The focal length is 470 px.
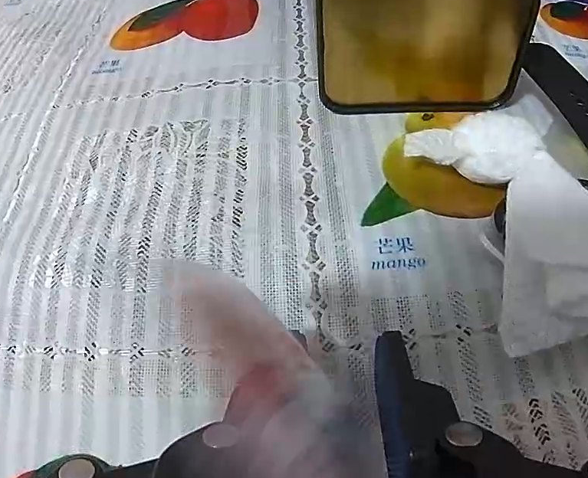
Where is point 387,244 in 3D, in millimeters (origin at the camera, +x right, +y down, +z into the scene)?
(29, 2, 146)

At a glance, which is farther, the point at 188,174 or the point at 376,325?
the point at 188,174

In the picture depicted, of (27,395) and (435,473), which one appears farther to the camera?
(27,395)

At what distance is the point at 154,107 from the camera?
0.636 feet

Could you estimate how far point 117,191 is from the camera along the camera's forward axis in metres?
0.169

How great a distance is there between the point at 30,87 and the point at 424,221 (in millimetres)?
209

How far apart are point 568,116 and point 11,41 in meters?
0.317

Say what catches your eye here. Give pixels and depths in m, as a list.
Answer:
- open dark tin (424, 32): 0.151 m

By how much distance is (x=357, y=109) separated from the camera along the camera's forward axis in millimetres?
183

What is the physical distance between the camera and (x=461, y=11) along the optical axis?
143mm

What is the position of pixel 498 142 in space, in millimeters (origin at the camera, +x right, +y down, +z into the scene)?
(67, -32, 143)

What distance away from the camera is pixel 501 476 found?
0.214 feet

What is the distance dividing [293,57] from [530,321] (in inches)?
6.06

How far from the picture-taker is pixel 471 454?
0.235 ft

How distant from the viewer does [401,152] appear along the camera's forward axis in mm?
170

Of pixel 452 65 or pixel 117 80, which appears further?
pixel 117 80

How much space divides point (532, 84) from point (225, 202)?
0.148 meters

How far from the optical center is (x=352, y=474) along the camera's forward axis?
10.7cm
